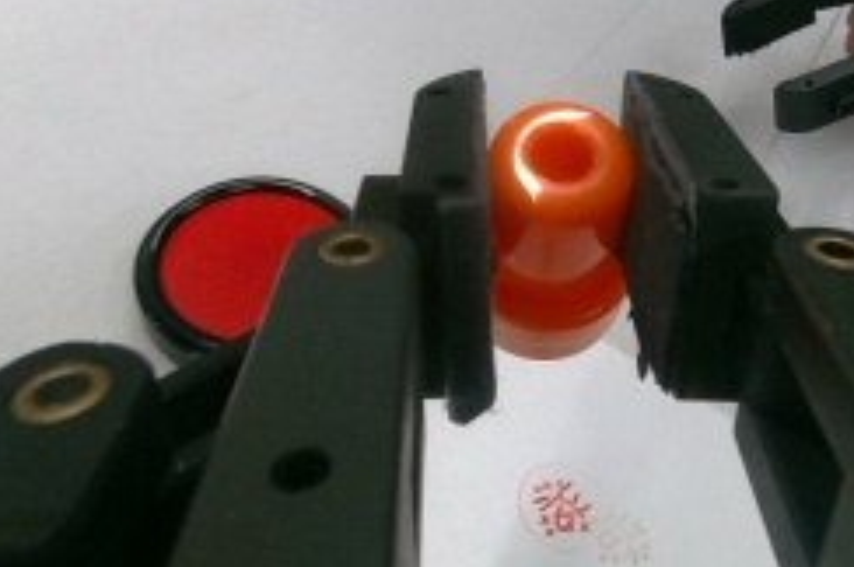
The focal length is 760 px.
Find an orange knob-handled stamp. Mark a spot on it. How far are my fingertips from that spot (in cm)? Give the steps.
Where the fingertips would meet: pixel (534, 177), depth ≈ 10.8 cm
Orange knob-handled stamp: pixel (558, 148), depth ≈ 10.2 cm
Forward = object depth − fingertip depth = 10.2 − 10.8 = -0.6 cm
Right of the fingertips ≈ 0.3 cm
Down from the fingertips ≈ -0.4 cm
Total distance = √(forward² + right² + down²) = √((-0.6)² + 0.3² + (-0.4)²) = 0.8 cm
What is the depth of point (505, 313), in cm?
10.7
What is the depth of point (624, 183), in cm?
10.1
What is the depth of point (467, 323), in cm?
8.3
